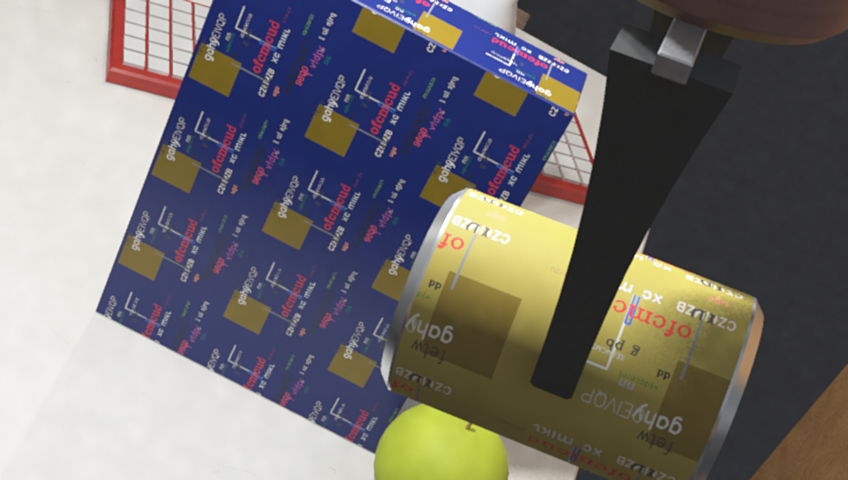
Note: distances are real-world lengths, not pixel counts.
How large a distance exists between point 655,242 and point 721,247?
174mm

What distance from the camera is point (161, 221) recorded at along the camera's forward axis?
80.7 cm

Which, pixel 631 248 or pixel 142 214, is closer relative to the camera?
pixel 631 248

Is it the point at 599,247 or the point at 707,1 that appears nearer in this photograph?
the point at 707,1

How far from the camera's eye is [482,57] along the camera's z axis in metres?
0.714

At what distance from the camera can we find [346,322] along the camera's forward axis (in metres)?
0.814

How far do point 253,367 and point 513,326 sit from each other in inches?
17.36

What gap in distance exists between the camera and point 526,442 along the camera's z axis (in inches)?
17.84

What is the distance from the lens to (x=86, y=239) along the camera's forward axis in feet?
2.960

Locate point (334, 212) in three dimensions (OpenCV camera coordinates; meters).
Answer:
(-0.050, -0.015, 0.775)

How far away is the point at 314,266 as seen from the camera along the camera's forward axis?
31.41 inches

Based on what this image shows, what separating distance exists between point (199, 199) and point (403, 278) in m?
0.125

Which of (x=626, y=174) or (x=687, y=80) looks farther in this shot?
(x=626, y=174)

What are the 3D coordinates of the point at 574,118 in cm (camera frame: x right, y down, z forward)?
(13.8, -11.2, 127.0)

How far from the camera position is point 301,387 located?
33.40 inches

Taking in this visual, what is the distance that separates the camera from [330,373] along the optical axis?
2.746ft

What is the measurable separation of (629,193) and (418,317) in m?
0.089
